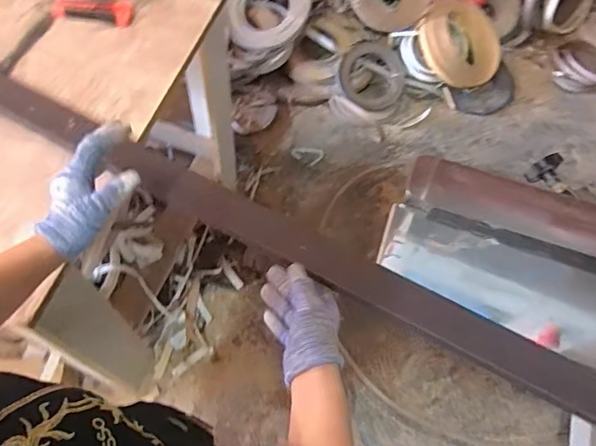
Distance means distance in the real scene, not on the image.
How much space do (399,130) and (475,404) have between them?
88.8 cm

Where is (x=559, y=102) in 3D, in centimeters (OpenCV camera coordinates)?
(91.7, -42.3, 172.0)

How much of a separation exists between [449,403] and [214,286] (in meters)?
0.70

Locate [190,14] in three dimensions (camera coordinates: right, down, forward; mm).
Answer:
(-160, -310, 717)

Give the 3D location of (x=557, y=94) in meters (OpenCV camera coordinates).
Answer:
(0.919, -0.454, 1.736)

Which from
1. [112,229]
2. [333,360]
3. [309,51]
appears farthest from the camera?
[309,51]

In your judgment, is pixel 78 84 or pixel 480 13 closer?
pixel 78 84

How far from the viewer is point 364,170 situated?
61.46 inches

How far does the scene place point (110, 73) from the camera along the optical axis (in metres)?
0.67

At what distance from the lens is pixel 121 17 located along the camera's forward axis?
2.308ft

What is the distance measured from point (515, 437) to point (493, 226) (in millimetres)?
837

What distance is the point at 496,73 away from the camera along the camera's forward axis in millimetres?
1689

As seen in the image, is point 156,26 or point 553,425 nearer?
point 156,26

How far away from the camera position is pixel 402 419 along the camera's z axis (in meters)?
1.21

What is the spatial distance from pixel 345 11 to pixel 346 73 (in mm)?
198

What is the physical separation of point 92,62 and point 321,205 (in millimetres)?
986

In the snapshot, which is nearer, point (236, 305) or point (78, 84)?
point (78, 84)

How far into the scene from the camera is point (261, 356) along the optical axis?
1.29 m

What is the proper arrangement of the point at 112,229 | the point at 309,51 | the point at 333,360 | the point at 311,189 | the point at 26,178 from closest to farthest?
1. the point at 333,360
2. the point at 26,178
3. the point at 112,229
4. the point at 311,189
5. the point at 309,51

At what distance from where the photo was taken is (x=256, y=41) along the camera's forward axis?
156.9cm

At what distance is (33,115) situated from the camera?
59.2cm

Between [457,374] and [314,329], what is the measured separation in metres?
0.94

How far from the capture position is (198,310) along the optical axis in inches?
52.07
